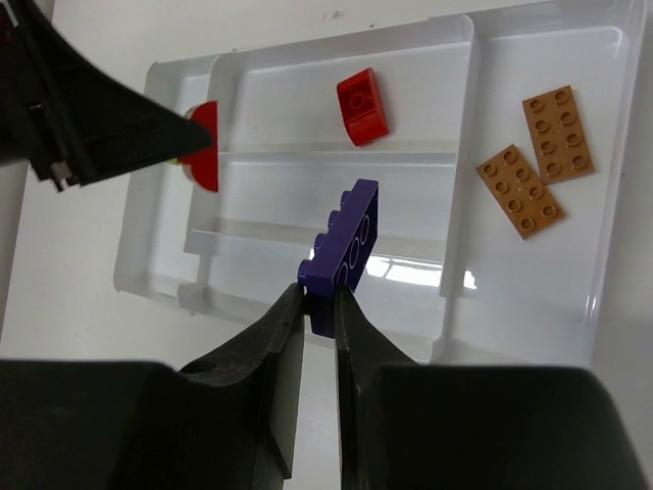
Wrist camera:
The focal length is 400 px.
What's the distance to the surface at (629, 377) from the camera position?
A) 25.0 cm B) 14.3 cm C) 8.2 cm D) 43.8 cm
A
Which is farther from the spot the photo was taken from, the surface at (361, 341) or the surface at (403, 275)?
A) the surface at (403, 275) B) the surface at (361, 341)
A
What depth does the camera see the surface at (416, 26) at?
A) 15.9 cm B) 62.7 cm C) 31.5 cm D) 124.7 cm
C
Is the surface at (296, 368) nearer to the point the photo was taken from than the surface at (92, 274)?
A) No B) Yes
B
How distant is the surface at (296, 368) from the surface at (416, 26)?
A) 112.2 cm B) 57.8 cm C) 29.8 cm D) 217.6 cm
C
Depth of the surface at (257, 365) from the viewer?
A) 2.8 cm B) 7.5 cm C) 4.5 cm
B
